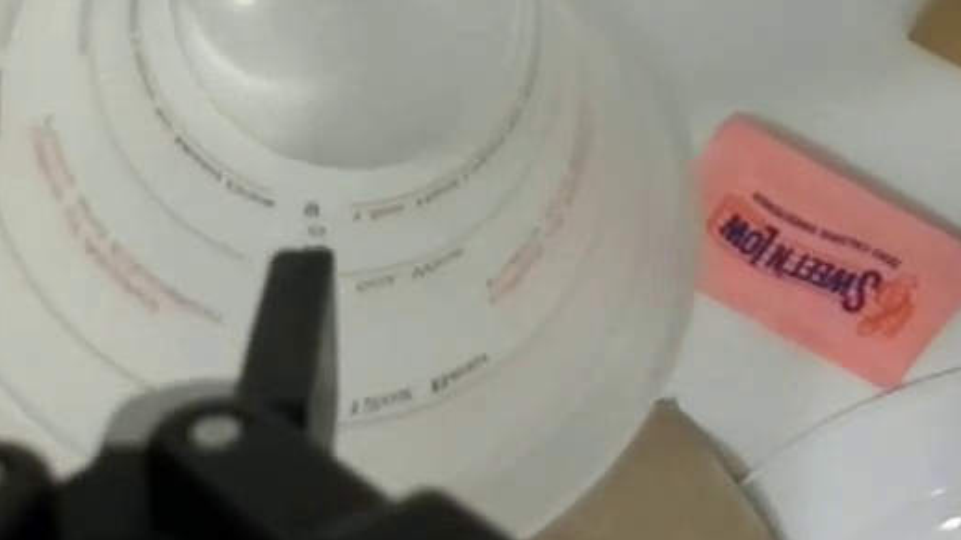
Quick check: width of the pink sweetener packet @ (826, 262) (mm)? -> About 34 millimeters.
Actual length of the pink sweetener packet @ (826, 262), please. Answer in mm. -> About 57 millimeters.
How far does the camera sit from the pink sweetener packet @ (826, 262) (mm)? -> About 264 millimeters.
